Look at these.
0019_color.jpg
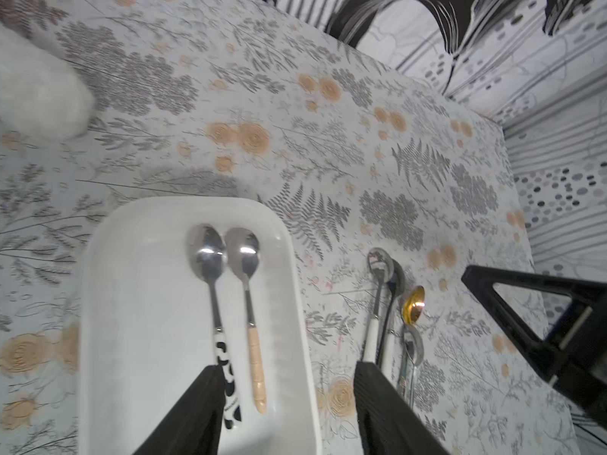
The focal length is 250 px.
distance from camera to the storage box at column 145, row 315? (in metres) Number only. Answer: 0.225
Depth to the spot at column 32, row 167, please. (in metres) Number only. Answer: 0.214
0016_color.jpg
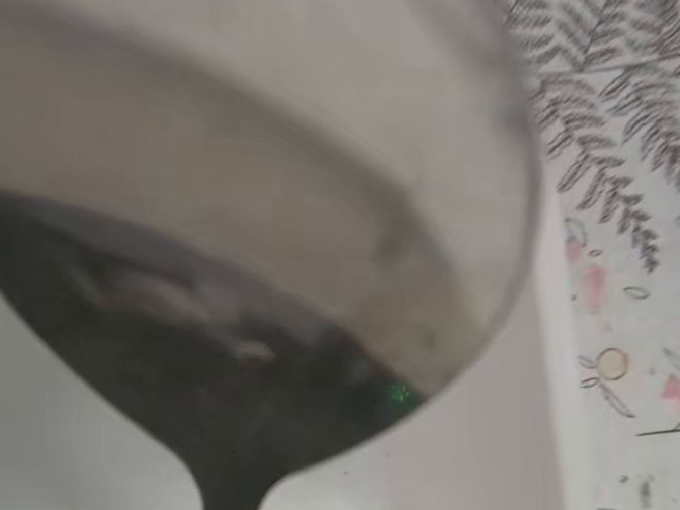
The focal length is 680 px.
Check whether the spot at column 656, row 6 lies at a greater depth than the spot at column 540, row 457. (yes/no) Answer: Yes
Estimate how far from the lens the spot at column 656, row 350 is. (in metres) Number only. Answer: 0.194
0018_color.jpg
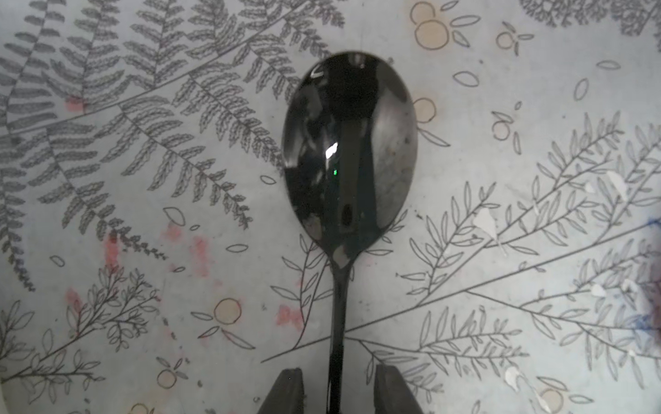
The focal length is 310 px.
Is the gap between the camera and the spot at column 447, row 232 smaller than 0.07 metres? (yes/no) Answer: No
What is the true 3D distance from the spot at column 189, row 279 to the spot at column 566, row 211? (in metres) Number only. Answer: 0.123
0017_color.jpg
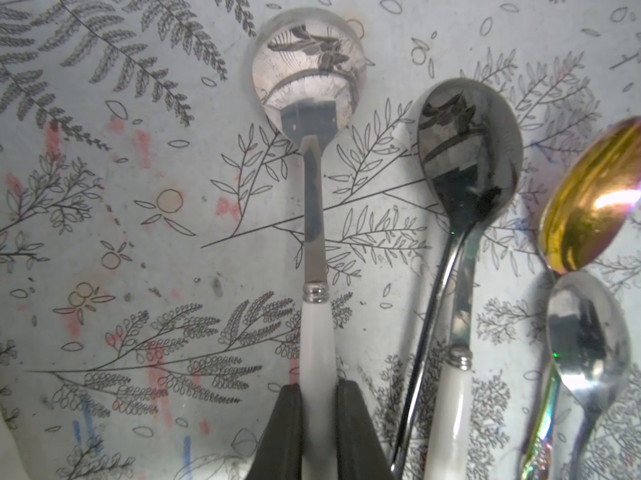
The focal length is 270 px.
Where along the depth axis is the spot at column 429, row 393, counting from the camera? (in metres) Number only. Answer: 0.106
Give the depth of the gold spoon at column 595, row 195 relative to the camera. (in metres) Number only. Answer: 0.094
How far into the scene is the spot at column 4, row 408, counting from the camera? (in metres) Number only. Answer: 0.088
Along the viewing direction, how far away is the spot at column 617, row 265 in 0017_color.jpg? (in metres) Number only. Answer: 0.115
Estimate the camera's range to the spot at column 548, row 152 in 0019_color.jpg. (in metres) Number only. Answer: 0.628
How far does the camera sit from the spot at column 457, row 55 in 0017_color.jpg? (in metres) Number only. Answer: 0.104
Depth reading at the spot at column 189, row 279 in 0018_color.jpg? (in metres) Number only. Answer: 0.099
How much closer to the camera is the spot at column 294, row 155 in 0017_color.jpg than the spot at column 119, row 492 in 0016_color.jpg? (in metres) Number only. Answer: 0.045
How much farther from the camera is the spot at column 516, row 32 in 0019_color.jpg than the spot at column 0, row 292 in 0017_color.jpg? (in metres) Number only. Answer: 0.395
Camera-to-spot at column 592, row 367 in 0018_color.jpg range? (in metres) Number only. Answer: 0.097
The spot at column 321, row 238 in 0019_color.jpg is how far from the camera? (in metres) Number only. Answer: 0.341
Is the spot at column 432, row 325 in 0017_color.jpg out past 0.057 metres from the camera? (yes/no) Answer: Yes
